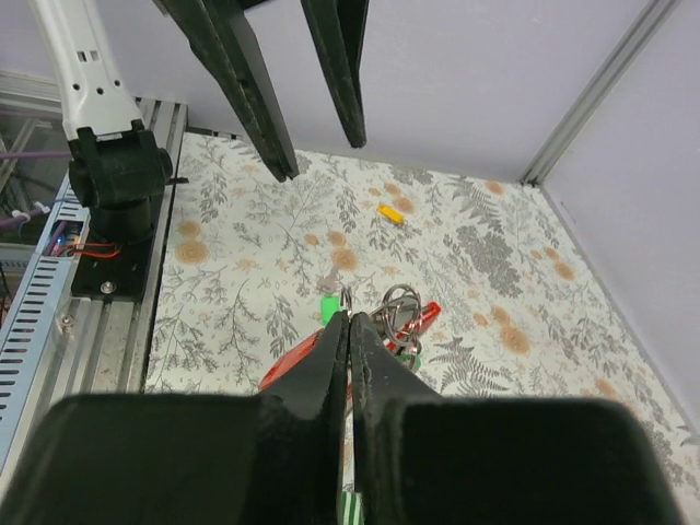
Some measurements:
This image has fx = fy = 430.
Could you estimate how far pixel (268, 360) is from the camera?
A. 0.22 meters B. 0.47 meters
B
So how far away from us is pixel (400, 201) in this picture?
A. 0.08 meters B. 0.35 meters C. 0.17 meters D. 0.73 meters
D
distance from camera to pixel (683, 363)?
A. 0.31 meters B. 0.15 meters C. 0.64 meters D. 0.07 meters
C
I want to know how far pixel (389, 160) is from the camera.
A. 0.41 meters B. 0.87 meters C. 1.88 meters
B
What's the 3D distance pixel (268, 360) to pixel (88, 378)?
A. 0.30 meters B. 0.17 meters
B
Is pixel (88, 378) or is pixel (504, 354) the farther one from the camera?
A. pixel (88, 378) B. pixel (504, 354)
B
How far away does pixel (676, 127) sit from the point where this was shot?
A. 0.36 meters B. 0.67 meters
B
